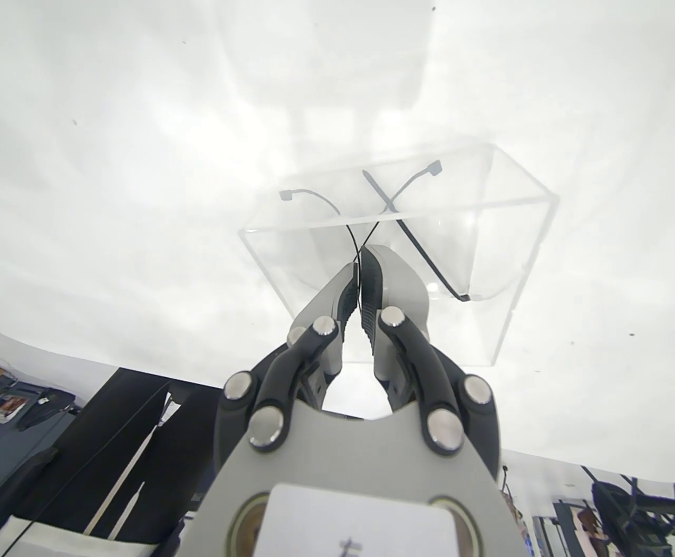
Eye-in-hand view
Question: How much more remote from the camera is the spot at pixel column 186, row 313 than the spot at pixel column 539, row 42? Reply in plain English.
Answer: That's about 12.4 centimeters.

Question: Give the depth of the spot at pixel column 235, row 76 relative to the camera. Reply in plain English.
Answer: Estimated at 8.4 centimeters.

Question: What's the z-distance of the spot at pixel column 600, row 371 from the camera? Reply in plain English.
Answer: 18.6 centimeters or so.

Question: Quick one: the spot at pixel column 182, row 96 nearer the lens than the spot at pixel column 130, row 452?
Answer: yes

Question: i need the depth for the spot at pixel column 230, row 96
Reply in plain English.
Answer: 8.8 centimeters or so.

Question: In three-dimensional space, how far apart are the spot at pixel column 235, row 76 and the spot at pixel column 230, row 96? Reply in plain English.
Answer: Just about 0.7 centimeters.

